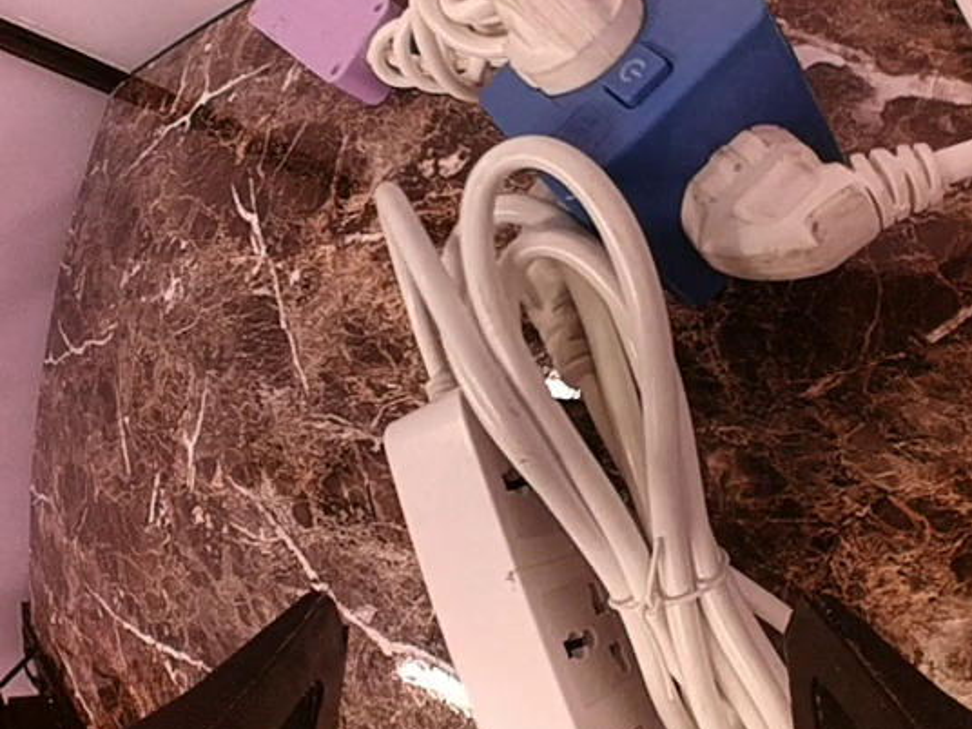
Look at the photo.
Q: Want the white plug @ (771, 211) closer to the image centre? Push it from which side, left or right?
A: Right.
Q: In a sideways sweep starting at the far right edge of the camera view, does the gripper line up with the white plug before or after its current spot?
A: Before.
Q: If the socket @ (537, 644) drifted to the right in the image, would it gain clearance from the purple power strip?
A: Yes.
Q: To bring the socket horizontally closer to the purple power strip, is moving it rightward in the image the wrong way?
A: Yes.
